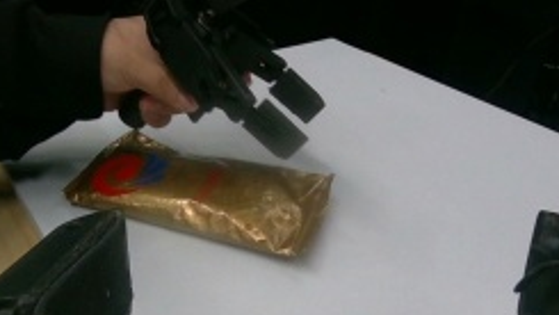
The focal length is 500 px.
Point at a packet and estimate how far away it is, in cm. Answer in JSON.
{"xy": [245, 204], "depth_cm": 36.1}
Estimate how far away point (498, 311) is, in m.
0.318
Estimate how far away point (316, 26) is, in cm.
136.3
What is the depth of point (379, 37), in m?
1.558
